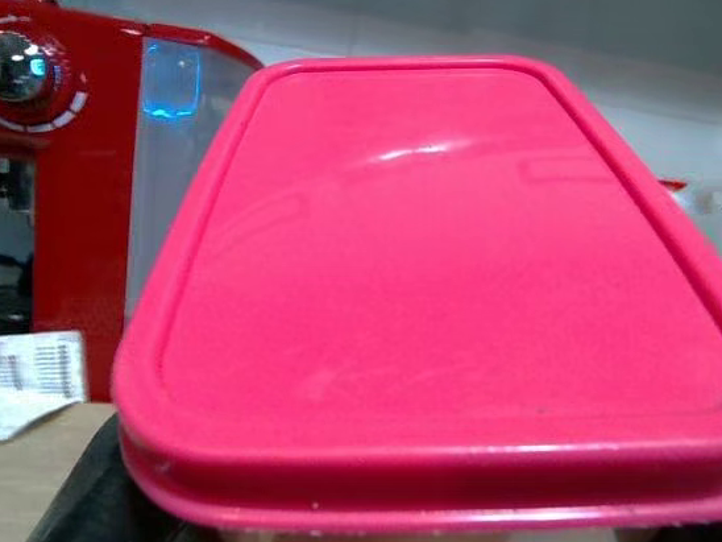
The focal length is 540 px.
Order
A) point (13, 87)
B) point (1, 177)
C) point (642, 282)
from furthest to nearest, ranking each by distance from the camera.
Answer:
point (1, 177) → point (13, 87) → point (642, 282)

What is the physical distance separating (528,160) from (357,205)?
26 mm

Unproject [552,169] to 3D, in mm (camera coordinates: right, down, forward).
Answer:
(26, -14, 74)

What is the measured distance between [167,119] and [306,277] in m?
0.355

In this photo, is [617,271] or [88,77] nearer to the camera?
[617,271]

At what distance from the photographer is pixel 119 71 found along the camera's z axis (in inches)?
14.29

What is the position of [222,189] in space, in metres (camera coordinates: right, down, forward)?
(-0.019, -0.011, 0.072)

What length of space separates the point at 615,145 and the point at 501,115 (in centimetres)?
1.8

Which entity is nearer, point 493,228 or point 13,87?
point 493,228

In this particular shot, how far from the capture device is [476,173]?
0.075 m

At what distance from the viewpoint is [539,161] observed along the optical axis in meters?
0.075

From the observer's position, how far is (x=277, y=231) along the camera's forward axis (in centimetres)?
6.7

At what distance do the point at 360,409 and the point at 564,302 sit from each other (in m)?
0.026

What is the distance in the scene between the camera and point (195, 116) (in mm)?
382

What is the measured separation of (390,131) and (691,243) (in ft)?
0.144

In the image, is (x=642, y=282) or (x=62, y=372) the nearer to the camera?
(x=642, y=282)

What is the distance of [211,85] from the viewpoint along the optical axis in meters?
0.383

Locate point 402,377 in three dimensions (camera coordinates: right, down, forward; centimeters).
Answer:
(0.4, 1.1, 5.6)

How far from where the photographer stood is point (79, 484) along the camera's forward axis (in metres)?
0.060

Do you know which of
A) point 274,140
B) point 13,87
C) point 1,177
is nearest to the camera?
point 274,140

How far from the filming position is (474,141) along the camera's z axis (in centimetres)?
8.0

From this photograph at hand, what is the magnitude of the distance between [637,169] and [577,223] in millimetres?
13

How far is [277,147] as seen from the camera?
7.9 cm
